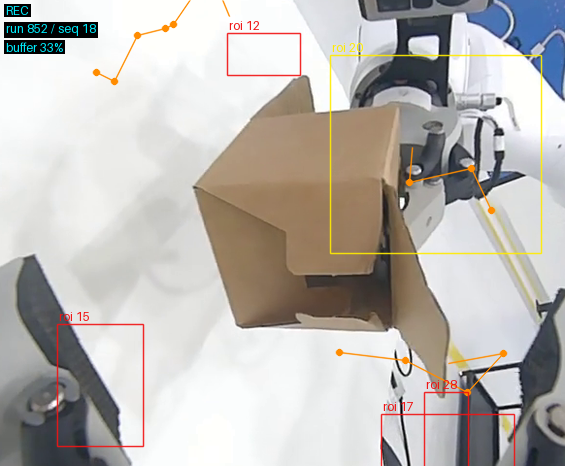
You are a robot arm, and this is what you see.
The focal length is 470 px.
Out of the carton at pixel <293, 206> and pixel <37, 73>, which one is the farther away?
pixel <37, 73>
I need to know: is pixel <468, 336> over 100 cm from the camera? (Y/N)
Y
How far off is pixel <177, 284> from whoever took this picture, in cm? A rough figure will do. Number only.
35
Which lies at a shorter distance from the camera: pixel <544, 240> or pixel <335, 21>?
pixel <335, 21>
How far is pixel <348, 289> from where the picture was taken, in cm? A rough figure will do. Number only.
21
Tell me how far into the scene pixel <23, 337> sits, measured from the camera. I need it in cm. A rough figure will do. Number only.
8
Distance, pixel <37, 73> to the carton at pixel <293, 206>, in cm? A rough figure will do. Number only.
22
